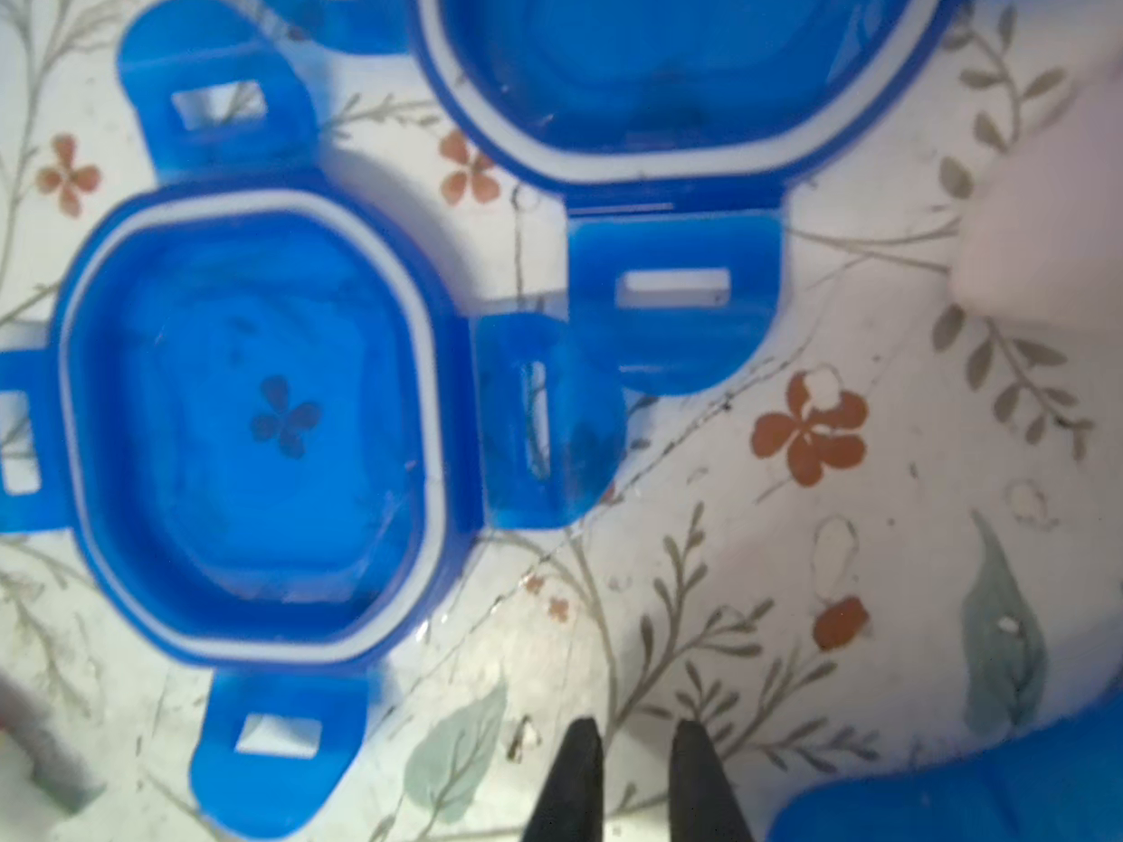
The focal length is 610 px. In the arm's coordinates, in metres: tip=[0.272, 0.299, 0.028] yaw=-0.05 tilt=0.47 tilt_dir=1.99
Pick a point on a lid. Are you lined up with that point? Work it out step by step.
Lid: at (5, 821)
Spot straight below the gripper: (651, 727)
Gap right in the image: about -0.130 m
Gap up in the image: about -0.030 m
Image right, in the arm's axes = (cos(yaw), sin(yaw)) = (cos(-0.05), sin(-0.05)) = (0.999, -0.050)
Image up, in the arm's axes = (-sin(yaw), cos(yaw)) = (0.050, 0.999)
Move = gap right * image right + gap up * image up = -0.130 * (0.999, -0.050) + (-0.030) * (0.050, 0.999) = (-0.131, -0.023) m
New position = tip + move = (0.272, 0.299) + (-0.131, -0.023) = (0.141, 0.276) m
Distance to move = sqrt((-0.131)^2 + (-0.023)^2) = 0.133 m
Lined up (within 0.02 m)? 0.133 >= 0.02, so no
